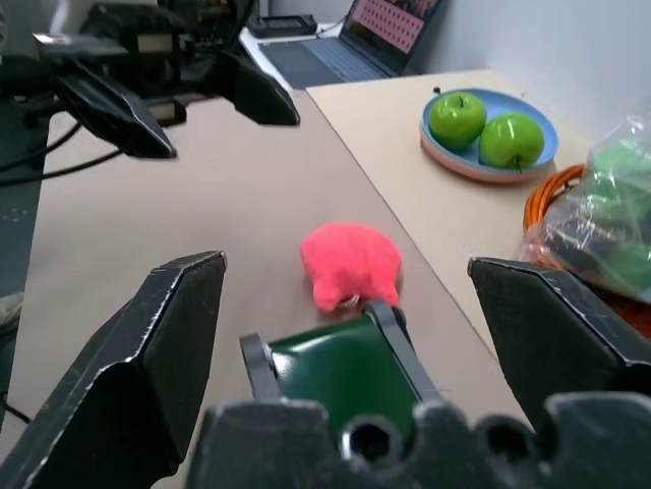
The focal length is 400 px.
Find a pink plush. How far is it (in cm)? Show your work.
Pixel: (351, 260)
Opposite edges: (306, 269), (401, 260)
Apparent size = sqrt((401 - 306)^2 + (269 - 260)^2) = 95 px
True size: about 9.0 cm
Distance from the camera = focal length * true size / apparent size = 400 * 9.0 / 95 = 37.9 cm
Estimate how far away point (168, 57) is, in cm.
21.9
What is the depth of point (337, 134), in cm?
58.6
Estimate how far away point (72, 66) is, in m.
0.188
